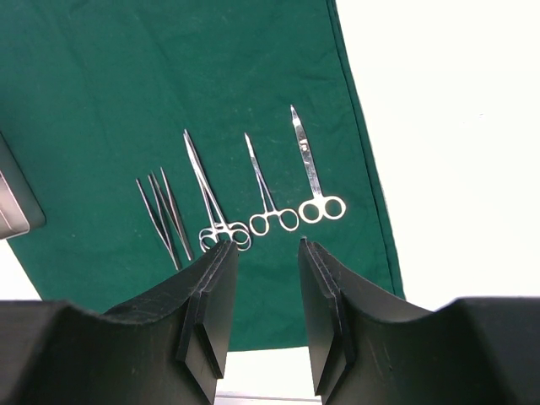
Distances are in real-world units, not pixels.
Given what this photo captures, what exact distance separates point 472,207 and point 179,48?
1.175 ft

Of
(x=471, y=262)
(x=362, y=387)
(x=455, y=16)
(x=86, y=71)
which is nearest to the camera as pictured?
(x=362, y=387)

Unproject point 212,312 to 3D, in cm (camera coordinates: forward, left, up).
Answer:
(9.3, 1.6, -3.1)

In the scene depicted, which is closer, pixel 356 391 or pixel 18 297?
pixel 356 391

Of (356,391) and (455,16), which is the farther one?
(455,16)

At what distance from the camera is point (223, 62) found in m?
0.360

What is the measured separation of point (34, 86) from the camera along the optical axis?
0.438m

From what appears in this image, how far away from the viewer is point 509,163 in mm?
318

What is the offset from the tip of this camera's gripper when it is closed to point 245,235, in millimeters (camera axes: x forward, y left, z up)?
(275, 25, -25)

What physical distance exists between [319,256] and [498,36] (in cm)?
30.1

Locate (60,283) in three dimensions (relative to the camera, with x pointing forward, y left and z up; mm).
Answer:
(556, 352, -140)

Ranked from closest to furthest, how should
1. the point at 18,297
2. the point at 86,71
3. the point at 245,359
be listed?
the point at 86,71 < the point at 245,359 < the point at 18,297

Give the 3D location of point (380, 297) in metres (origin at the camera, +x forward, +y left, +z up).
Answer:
(0.080, -0.027, -0.023)

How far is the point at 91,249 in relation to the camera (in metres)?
0.508

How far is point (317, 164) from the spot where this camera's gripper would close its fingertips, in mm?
234

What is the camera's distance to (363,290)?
8.6cm

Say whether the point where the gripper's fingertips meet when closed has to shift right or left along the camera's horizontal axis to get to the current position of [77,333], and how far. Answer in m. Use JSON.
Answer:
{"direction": "left", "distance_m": 0.017}

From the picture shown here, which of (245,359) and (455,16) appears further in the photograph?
(245,359)

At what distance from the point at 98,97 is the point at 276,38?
0.240 metres

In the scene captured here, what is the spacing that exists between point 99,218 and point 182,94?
231 mm

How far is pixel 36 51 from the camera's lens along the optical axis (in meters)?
0.419

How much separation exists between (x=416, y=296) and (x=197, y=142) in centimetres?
31.8

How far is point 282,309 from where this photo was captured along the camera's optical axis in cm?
44.6

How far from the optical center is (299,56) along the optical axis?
33.7 centimetres

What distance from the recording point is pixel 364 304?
0.244ft

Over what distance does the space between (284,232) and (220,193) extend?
0.305 ft

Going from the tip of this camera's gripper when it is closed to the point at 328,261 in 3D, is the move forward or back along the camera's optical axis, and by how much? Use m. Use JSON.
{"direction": "back", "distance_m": 0.038}
